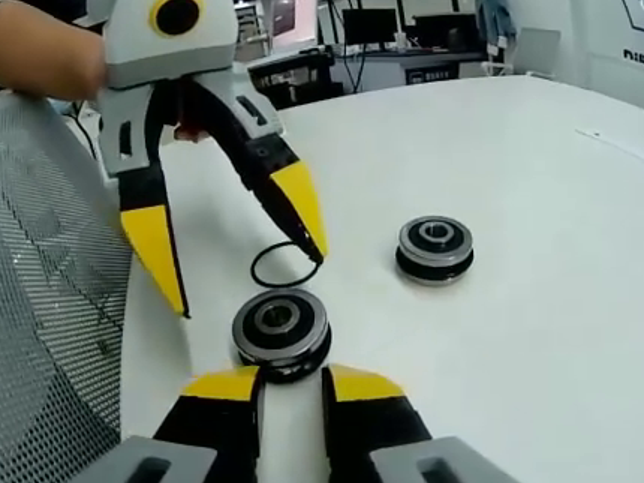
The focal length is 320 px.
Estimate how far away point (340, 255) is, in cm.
19.1
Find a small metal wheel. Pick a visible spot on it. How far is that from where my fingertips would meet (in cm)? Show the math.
Where the fingertips would meet: pixel (293, 364), depth: about 12.5 cm
Small metal wheel: pixel (280, 329), depth: about 12.3 cm
Ahead = object depth - fingertip depth = 12.3 - 12.5 = -0.2 cm
Right of the fingertips: about -0.5 cm
Down from the fingertips: about -1.7 cm
Distance = sqrt(ahead^2 + right^2 + down^2) = sqrt((-0.2)^2 + (-0.5)^2 + (-1.7)^2) = 1.8 cm
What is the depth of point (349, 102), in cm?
60.2
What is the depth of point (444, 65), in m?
1.81
